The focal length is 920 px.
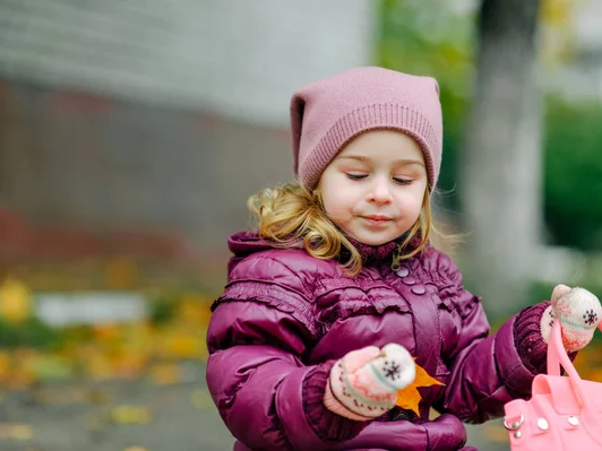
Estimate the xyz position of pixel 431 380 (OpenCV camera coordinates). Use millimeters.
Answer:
(275, 326, 1945)

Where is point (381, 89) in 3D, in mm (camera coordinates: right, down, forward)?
(191, -320, 2177)

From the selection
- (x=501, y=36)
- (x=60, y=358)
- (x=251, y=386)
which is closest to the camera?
(x=251, y=386)

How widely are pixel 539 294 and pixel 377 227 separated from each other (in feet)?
15.8

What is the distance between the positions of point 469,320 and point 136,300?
14.4ft

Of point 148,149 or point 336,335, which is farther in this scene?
point 148,149

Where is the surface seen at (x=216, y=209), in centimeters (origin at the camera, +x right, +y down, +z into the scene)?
(-86, -16, 943)

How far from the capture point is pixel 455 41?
2460cm

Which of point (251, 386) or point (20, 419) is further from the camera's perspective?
point (20, 419)

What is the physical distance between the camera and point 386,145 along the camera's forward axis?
214 cm

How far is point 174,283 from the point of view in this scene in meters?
7.55

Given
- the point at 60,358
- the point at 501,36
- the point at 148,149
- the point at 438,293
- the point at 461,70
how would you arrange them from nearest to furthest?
1. the point at 438,293
2. the point at 60,358
3. the point at 501,36
4. the point at 148,149
5. the point at 461,70

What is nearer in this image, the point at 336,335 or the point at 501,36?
the point at 336,335

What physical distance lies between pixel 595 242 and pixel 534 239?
9.90 meters

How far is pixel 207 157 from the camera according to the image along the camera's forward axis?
363 inches

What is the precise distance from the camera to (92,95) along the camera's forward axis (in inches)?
312

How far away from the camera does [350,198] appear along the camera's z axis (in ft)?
7.13

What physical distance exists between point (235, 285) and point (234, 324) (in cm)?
12

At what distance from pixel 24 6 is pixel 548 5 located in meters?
7.31

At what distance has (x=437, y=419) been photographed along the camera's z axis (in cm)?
222

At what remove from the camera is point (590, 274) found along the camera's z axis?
879 centimetres

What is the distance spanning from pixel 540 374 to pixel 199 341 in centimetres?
414

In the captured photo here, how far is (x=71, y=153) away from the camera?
25.3 feet
